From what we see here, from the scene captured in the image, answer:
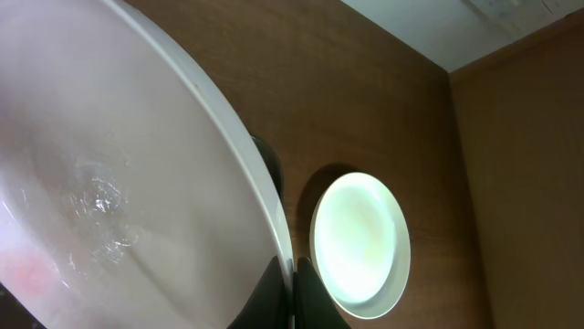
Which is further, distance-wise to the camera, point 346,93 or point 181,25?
point 346,93

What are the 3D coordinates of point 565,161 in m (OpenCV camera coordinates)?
(0.512, -0.004, 0.544)

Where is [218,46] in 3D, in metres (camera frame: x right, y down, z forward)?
(-0.086, -0.142, 0.358)

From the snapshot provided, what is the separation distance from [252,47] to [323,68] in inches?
5.01

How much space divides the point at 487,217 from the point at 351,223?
0.40 metres

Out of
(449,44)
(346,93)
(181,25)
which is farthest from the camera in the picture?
(449,44)

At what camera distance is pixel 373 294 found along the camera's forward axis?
398 millimetres

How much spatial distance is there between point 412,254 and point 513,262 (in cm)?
26.6

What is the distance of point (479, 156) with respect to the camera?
0.66 metres

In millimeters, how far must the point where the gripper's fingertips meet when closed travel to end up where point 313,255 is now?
261

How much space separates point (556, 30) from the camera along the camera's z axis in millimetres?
594

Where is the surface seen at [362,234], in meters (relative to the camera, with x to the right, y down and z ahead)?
(0.103, 0.100, 0.415)

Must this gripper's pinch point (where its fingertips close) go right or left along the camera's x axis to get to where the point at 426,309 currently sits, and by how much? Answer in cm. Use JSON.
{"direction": "right", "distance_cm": 21.4}

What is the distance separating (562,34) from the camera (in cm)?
58.3

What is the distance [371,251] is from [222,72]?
31.2 centimetres

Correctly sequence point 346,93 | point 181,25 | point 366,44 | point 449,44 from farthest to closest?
point 449,44 > point 366,44 > point 346,93 > point 181,25

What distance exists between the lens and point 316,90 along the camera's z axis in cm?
44.0

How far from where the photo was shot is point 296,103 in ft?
1.34

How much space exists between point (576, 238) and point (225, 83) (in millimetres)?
644

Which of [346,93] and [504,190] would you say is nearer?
[346,93]

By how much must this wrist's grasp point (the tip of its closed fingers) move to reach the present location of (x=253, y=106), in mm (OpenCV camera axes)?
(-44, -105, 269)

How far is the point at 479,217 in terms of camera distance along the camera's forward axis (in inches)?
24.86

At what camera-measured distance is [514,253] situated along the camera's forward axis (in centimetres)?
57.6

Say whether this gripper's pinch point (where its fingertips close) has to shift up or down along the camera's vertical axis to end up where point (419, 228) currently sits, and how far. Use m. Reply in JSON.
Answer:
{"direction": "down", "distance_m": 0.075}

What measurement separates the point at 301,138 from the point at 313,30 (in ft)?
0.65

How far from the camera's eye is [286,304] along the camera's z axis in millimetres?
75
